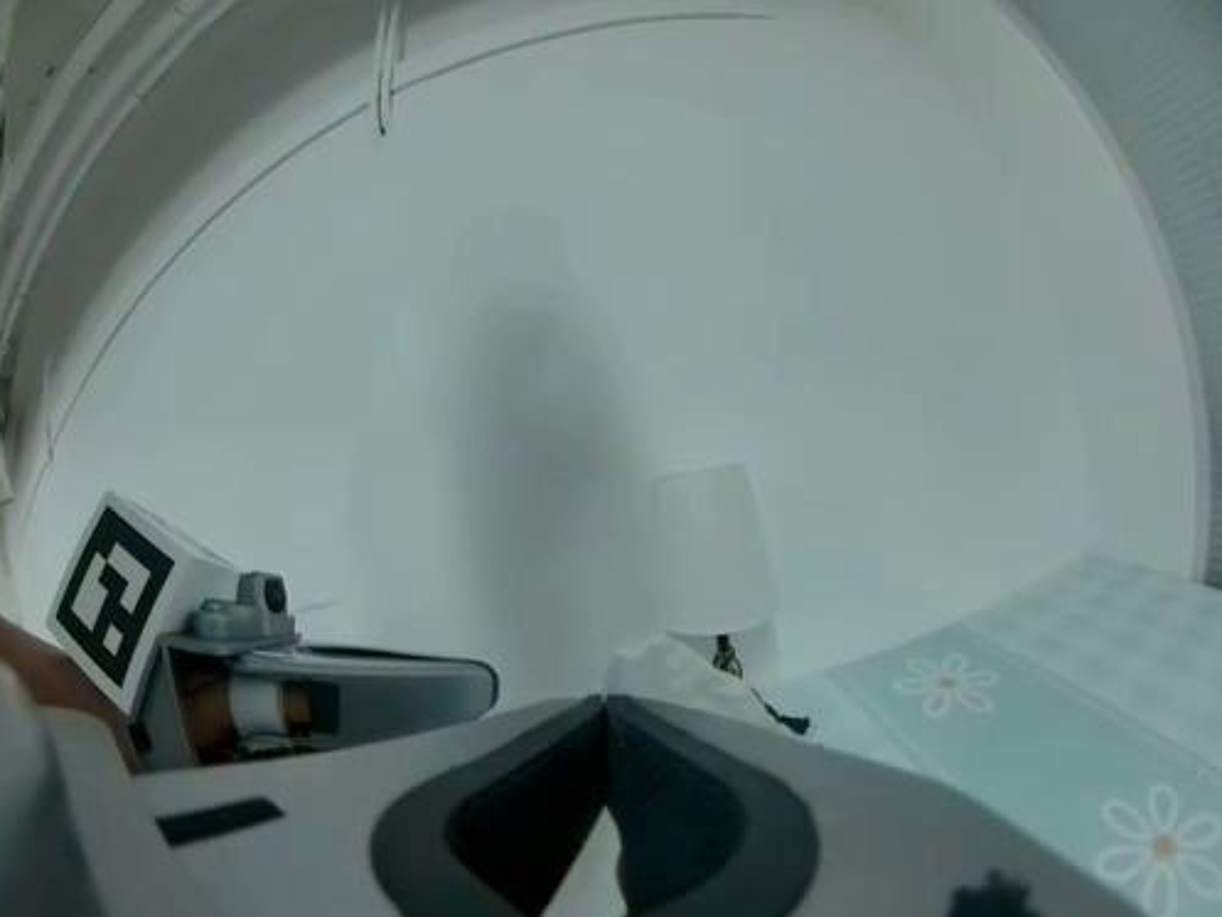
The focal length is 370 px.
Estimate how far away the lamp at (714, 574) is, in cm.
40.6
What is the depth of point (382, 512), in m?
0.569
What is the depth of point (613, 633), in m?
0.556
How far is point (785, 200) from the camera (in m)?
0.487
